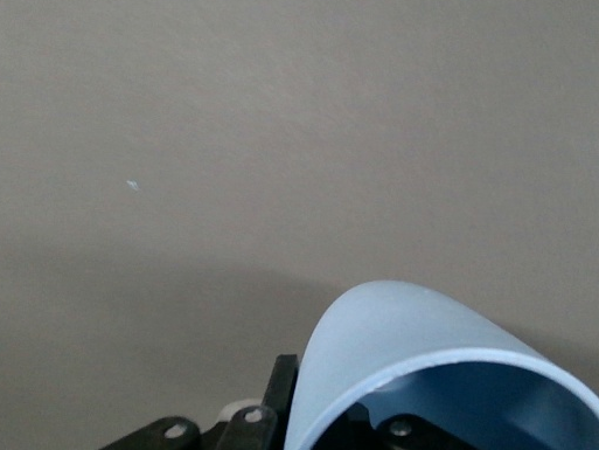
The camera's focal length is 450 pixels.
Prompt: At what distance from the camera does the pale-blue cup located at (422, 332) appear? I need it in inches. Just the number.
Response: 4.8

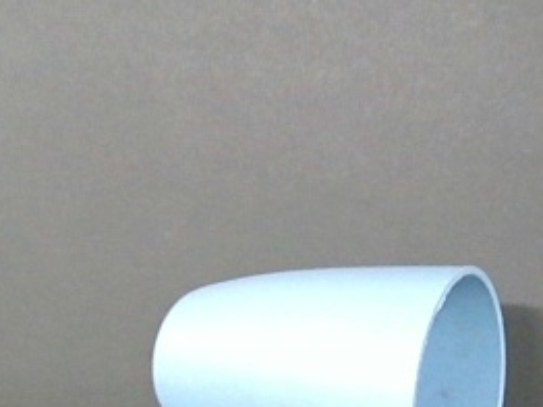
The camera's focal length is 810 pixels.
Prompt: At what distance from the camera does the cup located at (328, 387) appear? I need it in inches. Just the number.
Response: 8.8

